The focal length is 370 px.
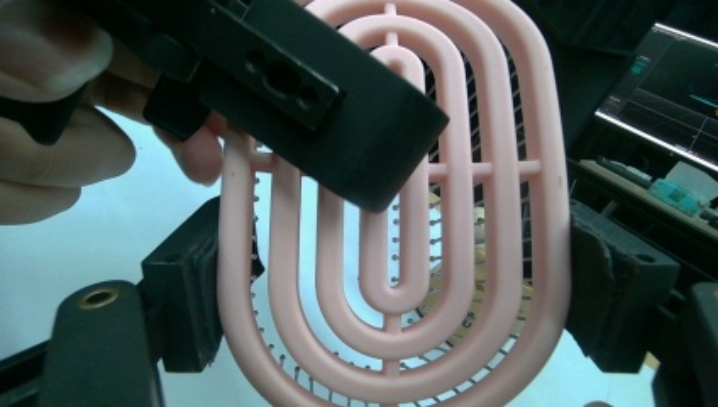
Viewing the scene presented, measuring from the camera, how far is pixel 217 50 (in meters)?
0.062

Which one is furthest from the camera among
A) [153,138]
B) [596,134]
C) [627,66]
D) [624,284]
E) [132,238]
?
[596,134]

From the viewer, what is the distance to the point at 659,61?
1258 mm

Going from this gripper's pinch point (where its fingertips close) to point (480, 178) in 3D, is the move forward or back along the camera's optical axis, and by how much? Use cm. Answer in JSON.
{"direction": "back", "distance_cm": 3.6}

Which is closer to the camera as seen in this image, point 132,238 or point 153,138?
point 132,238

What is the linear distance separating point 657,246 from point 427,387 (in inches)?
67.28

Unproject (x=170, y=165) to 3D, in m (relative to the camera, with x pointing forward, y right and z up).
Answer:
(0.342, -0.175, 0.035)

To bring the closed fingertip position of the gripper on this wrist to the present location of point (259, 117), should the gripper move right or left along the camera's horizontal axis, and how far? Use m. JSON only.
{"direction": "left", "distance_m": 0.026}

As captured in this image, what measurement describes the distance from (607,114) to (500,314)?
1633mm

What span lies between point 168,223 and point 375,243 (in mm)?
248

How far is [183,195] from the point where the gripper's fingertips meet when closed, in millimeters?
253

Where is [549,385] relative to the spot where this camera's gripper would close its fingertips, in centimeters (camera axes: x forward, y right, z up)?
(17.5, 14.2, -13.7)

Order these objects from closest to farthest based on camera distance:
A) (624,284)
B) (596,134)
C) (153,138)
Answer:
(624,284) < (153,138) < (596,134)

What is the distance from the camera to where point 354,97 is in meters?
0.064

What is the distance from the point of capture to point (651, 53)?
49.69 inches

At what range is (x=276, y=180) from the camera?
7.3cm

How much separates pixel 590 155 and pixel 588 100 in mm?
246

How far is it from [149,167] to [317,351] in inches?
12.32

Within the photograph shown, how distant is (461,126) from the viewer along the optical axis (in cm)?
7.9

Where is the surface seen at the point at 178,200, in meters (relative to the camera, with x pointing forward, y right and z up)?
(0.303, -0.148, 0.002)

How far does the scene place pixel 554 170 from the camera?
74 mm

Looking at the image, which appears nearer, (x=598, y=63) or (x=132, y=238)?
(x=132, y=238)

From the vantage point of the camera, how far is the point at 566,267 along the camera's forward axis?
7.3 centimetres

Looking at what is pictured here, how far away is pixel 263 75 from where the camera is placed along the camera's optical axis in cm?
6.1

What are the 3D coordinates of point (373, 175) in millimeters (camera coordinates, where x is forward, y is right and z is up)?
(68, 3, 5)

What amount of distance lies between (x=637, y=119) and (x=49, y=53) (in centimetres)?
168.6
